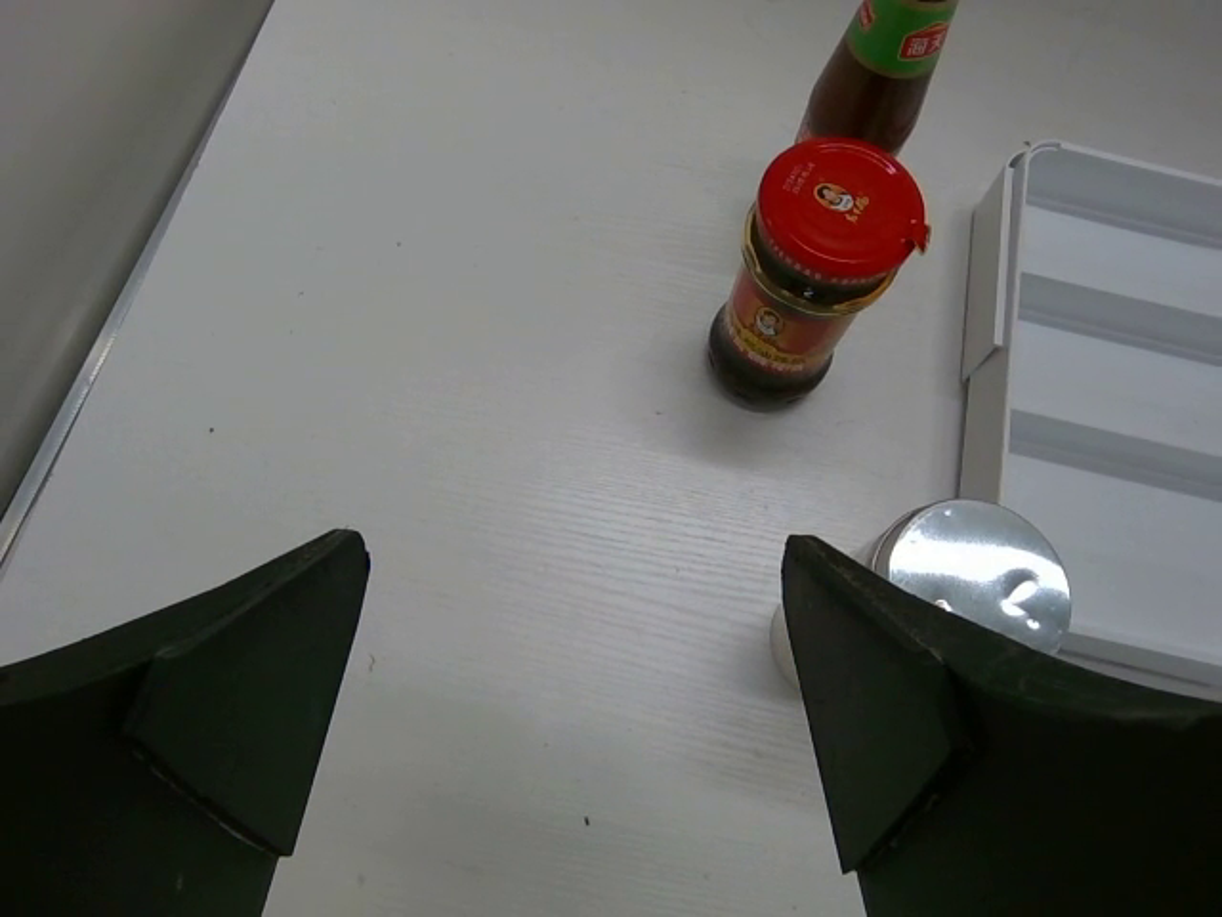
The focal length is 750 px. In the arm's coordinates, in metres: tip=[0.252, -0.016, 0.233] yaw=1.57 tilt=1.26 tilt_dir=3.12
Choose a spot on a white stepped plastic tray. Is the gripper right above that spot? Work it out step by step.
White stepped plastic tray: pixel (1093, 335)
Where the gripper would land: (558, 670)
Offset right in the image: about 0.298 m
Offset up in the image: about 0.183 m
Image right, in the arm's axes = (cos(yaw), sin(yaw)) = (cos(1.57), sin(1.57)) = (0.001, 1.000)
Image up, in the arm's axes = (-sin(yaw), cos(yaw)) = (-1.000, 0.001)
Move = offset right * image right + offset up * image up = 0.298 * (0.001, 1.000) + 0.183 * (-1.000, 0.001) = (-0.183, 0.298) m
Goal = tip + move = (0.252, -0.016) + (-0.183, 0.298) = (0.069, 0.282) m
Distance to move = sqrt((-0.183)^2 + 0.298^2) = 0.350 m
Lined up (within 0.02 m)? 0.350 >= 0.02, so no
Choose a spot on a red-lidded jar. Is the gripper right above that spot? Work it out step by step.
Red-lidded jar: pixel (837, 214)
Where the gripper would land: (558, 670)
Offset right in the image: about 0.102 m
Offset up in the image: about 0.155 m
Image right, in the arm's axes = (cos(yaw), sin(yaw)) = (cos(1.57), sin(1.57)) = (0.001, 1.000)
Image up, in the arm's axes = (-sin(yaw), cos(yaw)) = (-1.000, 0.001)
Move = offset right * image right + offset up * image up = 0.102 * (0.001, 1.000) + 0.155 * (-1.000, 0.001) = (-0.155, 0.102) m
Goal = tip + move = (0.252, -0.016) + (-0.155, 0.102) = (0.097, 0.086) m
Distance to move = sqrt((-0.155)^2 + 0.102^2) = 0.186 m
Lined up (within 0.02 m)? 0.186 >= 0.02, so no
